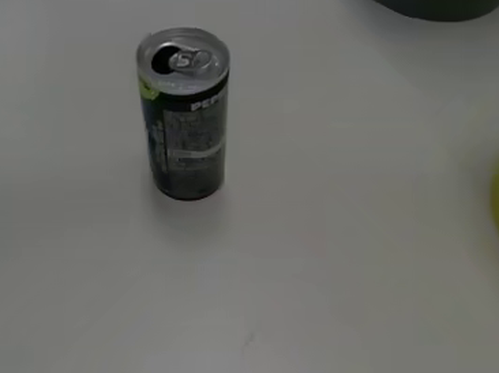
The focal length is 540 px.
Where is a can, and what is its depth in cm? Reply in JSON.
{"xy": [182, 115], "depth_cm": 29.4}
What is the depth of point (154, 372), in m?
0.303
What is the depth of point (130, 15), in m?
0.457
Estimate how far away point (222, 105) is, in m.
0.304
